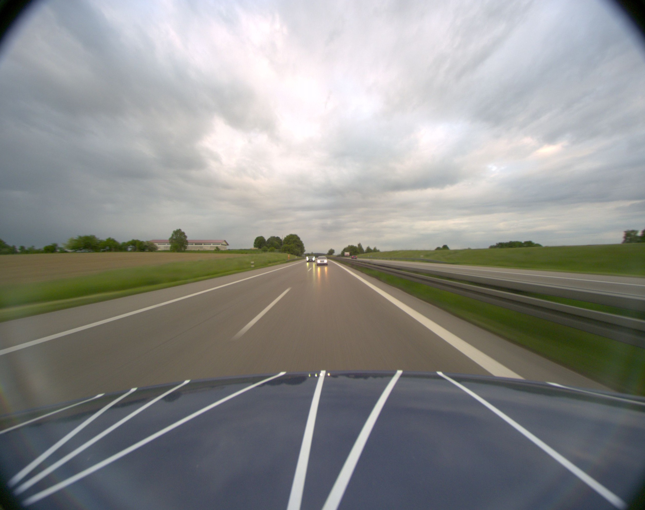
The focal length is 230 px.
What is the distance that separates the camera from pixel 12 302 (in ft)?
26.6

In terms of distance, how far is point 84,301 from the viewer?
346 inches

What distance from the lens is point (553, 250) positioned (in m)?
27.6

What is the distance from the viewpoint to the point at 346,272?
19.7 metres

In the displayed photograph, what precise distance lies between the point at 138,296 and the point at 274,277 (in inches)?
348

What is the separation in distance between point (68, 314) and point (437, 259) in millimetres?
45963

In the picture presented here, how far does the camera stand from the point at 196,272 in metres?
20.6

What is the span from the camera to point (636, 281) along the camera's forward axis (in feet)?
42.2

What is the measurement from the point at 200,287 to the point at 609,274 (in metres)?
26.7

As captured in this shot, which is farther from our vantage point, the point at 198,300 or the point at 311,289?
the point at 311,289

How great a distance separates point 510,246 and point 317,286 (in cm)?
3842

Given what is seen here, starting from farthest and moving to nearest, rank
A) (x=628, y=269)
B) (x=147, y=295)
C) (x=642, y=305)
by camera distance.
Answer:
1. (x=628, y=269)
2. (x=147, y=295)
3. (x=642, y=305)

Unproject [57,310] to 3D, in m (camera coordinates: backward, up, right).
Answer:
(-7.57, -1.77, -8.89)

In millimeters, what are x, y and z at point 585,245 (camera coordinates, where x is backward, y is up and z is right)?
(-25430, 1305, 29411)

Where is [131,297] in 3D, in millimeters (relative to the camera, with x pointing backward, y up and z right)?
(-10057, -1770, -8534)

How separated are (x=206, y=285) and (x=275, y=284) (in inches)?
173

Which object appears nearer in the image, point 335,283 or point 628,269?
point 335,283

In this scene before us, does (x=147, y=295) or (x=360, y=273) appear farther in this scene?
(x=360, y=273)

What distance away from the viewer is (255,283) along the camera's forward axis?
1422 centimetres

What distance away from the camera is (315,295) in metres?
9.34

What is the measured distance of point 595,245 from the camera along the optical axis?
25.0 metres

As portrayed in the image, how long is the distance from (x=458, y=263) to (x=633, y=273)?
16300 mm

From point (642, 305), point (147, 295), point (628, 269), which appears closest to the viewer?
point (642, 305)
